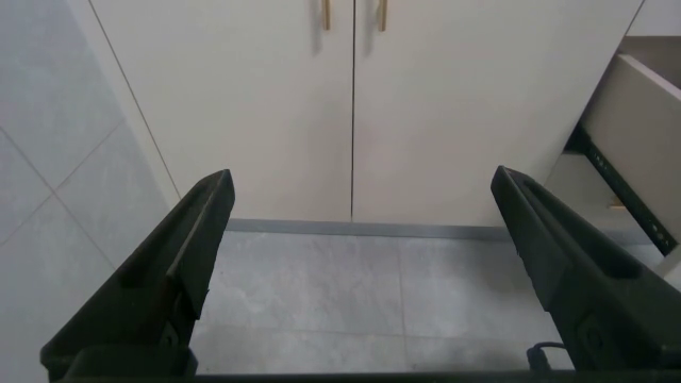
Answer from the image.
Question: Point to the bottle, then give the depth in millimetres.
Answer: not visible

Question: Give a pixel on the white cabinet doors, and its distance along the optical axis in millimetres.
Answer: <346, 96>, 614 mm

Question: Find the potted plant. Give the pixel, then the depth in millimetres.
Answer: no potted plant in view

